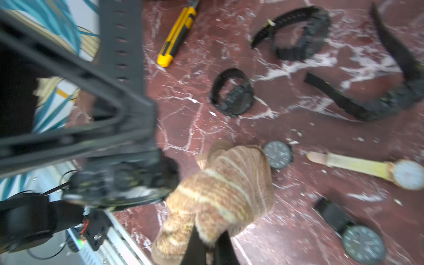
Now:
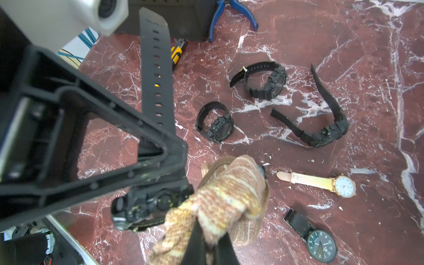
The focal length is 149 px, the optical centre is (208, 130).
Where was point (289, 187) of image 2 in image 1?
[323, 171]
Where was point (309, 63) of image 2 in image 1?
[369, 2]
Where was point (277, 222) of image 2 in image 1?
[304, 210]
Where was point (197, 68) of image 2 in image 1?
[213, 30]
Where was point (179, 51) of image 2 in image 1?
[193, 12]
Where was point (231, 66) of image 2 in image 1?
[254, 22]
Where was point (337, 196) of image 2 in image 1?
[396, 186]
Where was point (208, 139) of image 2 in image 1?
[224, 113]
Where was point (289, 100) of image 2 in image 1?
[332, 59]
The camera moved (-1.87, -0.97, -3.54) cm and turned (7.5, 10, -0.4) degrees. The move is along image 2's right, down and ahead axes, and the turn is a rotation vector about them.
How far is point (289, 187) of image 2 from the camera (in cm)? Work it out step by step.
Match in image 1: (323, 171)
Lens distortion: small
Corrected for the turn = (323, 171) rotated by (-7.5, -10, 0.4) degrees = (290, 188)
Shift in x = 290 − 289 = 1 px, too small to triangulate
Depth ≈ 25.9 cm
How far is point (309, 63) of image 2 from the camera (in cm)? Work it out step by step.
Match in image 1: (369, 2)
Lens distortion: small, but non-square pixels can throw off triangulation
Depth ≈ 31.0 cm
